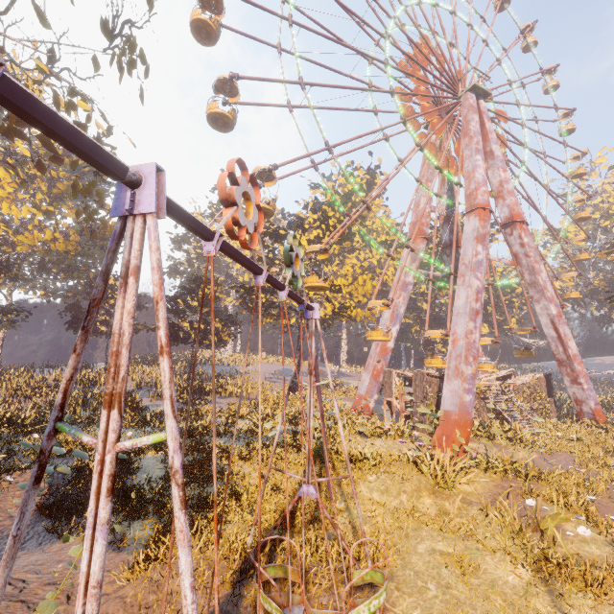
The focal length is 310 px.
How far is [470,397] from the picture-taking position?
54.3 feet

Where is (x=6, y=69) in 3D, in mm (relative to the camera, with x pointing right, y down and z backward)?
(-1485, -1172, -1516)

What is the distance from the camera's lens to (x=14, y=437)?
14023 millimetres

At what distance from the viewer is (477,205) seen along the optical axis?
21641 millimetres

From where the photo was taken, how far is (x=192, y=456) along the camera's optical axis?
14.3m

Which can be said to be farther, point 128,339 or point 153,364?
point 153,364

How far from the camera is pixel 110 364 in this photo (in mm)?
2199

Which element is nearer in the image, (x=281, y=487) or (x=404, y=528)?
(x=404, y=528)

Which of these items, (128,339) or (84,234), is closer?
(128,339)

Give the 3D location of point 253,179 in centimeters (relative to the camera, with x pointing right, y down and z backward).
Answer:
(-79, -189, -457)

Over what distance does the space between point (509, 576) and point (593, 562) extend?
1809mm

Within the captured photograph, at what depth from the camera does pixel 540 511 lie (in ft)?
29.4

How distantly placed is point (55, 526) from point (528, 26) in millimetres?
58296

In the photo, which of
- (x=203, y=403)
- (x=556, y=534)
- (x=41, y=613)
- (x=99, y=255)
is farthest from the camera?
(x=99, y=255)

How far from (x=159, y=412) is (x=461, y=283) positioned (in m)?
22.0

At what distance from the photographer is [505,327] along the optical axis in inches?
2104

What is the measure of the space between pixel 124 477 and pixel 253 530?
7537 millimetres

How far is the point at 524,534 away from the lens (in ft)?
25.6

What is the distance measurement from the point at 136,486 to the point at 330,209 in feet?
87.7

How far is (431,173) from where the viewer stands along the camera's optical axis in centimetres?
2781

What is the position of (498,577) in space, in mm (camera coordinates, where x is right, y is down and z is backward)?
(4220, 5955, -6770)

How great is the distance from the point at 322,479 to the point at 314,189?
181 ft

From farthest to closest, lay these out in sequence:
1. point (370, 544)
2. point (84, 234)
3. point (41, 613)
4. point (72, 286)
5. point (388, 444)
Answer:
point (72, 286)
point (84, 234)
point (388, 444)
point (370, 544)
point (41, 613)
